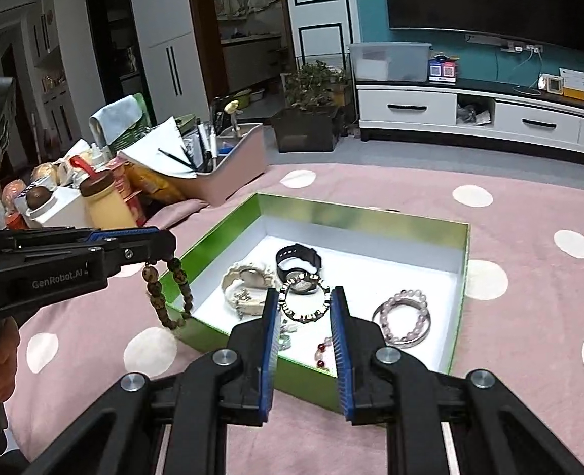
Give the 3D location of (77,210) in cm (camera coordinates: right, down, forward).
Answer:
(-35.7, -3.8, 42.8)

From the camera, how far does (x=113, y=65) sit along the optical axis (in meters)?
3.073

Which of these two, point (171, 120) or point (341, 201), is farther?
point (171, 120)

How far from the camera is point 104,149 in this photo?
1.966 ft

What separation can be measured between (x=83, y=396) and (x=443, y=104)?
191.7 cm

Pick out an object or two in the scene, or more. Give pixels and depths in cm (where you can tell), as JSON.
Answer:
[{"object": "cream watch", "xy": [247, 281], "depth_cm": 36.7}, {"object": "green box", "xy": [461, 284]}, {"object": "pale pink bead bracelet", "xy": [401, 317]}, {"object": "brown bead bracelet", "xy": [165, 294]}, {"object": "red bead bracelet", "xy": [324, 352]}, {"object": "black watch", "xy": [298, 260]}]

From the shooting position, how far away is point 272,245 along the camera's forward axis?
0.436 m

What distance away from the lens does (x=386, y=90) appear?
5.285 ft

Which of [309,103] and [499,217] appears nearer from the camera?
[499,217]

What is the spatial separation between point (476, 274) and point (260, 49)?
146.76 inches

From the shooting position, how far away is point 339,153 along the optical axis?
178.4cm

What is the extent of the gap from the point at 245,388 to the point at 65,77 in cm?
406.6

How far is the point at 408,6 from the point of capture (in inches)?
57.00

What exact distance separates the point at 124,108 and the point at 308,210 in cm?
53.8

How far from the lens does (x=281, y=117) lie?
1.800 metres

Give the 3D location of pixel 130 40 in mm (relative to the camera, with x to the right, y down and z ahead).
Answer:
(-2266, -2619, 3216)

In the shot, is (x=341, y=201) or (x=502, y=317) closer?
(x=502, y=317)

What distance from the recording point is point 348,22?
1.690 metres
